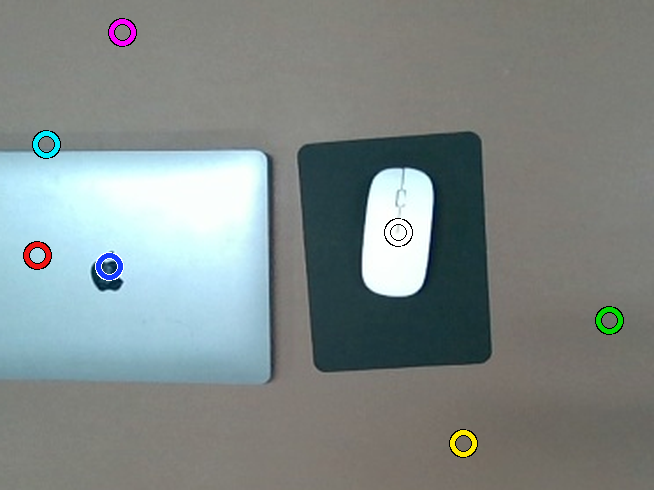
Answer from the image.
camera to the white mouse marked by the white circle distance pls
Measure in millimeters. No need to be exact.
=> 598 mm
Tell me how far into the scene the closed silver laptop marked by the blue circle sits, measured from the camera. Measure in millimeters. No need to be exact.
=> 642 mm
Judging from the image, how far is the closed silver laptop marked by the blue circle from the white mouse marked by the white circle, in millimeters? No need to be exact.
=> 266 mm
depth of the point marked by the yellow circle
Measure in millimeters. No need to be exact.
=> 614 mm
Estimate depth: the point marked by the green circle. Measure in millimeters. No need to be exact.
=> 596 mm
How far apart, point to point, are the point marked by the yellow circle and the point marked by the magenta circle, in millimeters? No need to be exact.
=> 484 mm
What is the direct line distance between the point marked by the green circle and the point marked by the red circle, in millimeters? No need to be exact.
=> 527 mm
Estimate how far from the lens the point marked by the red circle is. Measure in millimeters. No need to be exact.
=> 650 mm
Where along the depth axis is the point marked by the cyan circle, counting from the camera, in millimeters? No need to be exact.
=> 653 mm
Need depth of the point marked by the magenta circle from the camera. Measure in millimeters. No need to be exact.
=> 643 mm
